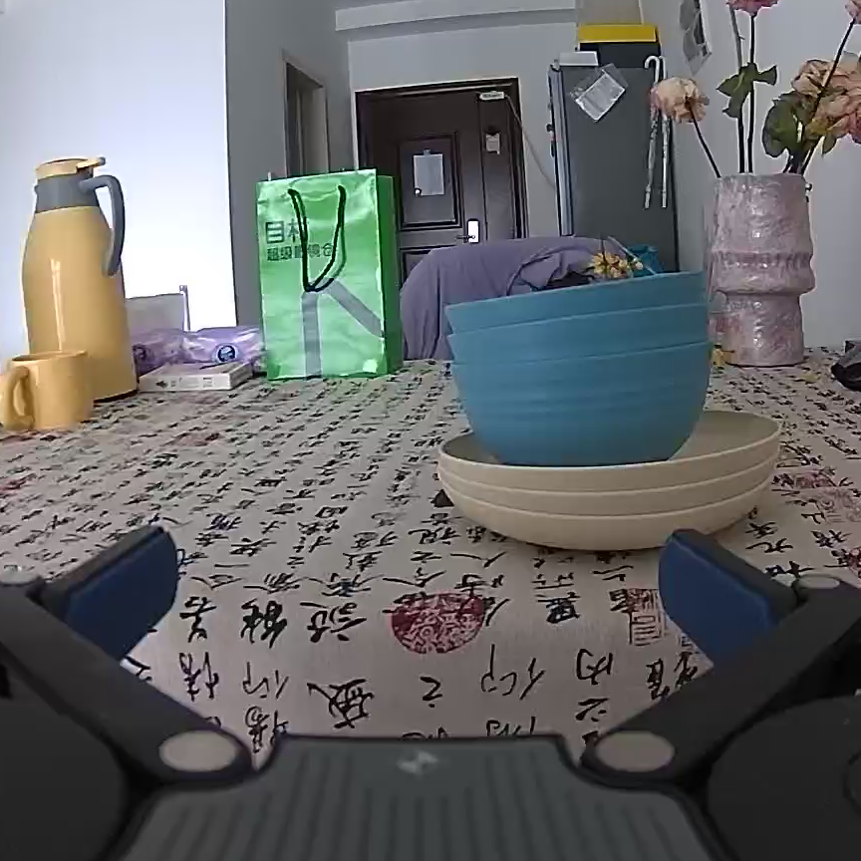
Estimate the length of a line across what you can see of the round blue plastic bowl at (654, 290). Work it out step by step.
True size: about 13.4 cm
Edges: (448, 317), (703, 284)
Size in the image = sqrt((703 - 448)^2 + (317 - 284)^2) = 257 px
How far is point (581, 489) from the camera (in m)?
0.33
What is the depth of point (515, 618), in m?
0.29
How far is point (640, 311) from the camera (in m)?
0.34
